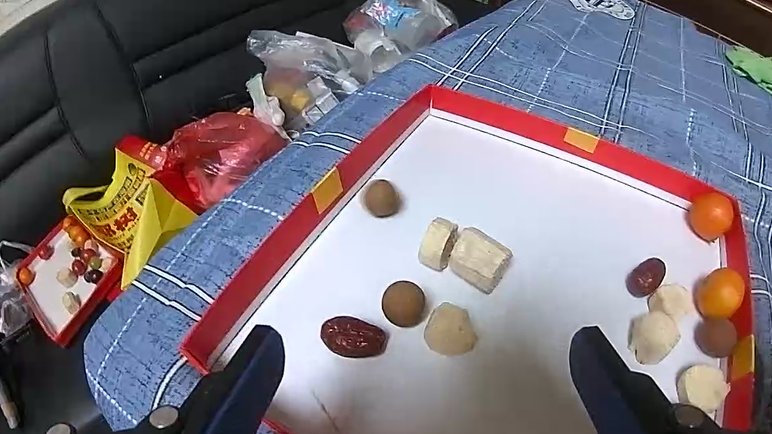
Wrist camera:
1. how wide the brown round fruit at pixel (403, 301) is (mm)?
20 millimeters.
2. What is the Euclidean distance between the orange at pixel (720, 292) and the brown round fruit at pixel (403, 301) (mm)?
176 millimeters.
